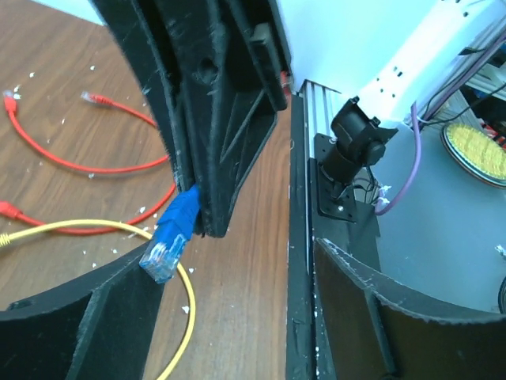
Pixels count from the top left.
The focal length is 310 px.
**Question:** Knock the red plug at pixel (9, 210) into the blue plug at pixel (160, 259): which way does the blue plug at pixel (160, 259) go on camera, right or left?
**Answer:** right

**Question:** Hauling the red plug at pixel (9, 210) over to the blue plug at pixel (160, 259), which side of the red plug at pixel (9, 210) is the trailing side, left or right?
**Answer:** left

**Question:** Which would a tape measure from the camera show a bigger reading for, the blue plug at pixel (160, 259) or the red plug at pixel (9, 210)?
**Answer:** the red plug

